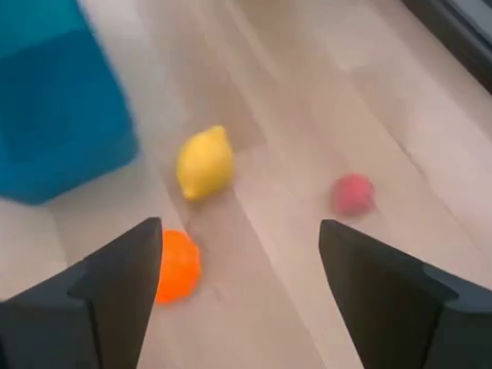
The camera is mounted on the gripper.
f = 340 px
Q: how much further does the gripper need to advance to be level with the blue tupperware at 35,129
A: 0.200 meters along the approach axis.
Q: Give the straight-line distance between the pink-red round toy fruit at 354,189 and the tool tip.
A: I'd put it at 0.173 meters.
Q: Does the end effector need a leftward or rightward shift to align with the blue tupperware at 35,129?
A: Left, judging by the image.
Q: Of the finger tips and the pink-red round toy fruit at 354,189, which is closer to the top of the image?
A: The pink-red round toy fruit at 354,189 is closer to the top edge than the finger tips.
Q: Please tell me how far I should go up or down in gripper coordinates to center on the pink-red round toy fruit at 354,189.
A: Move the gripper 0.036 meters down.
